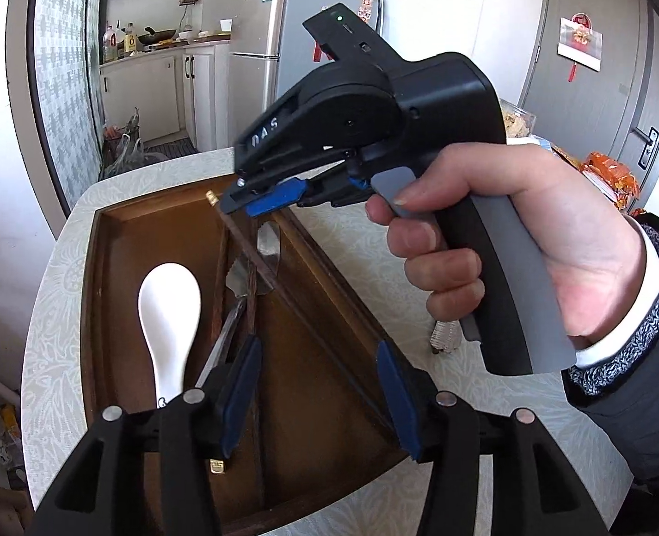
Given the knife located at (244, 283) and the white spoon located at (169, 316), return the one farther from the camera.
The knife
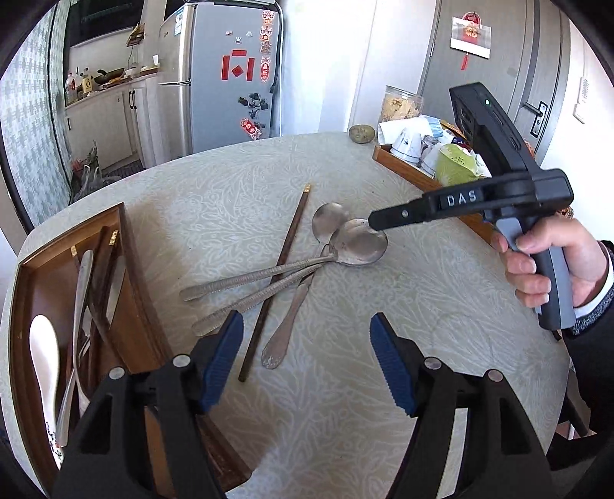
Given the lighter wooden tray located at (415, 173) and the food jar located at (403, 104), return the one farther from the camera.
The food jar
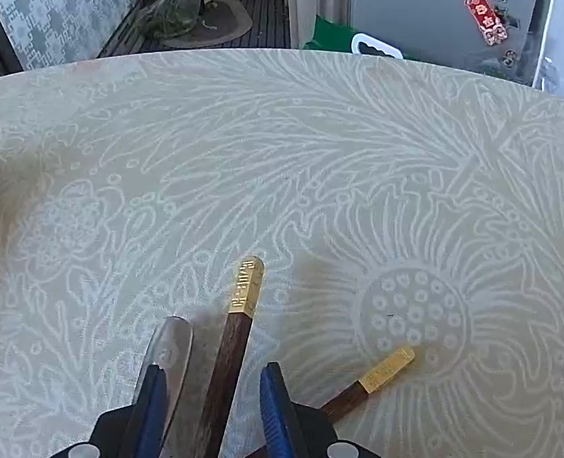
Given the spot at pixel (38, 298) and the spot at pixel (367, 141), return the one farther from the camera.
The spot at pixel (367, 141)
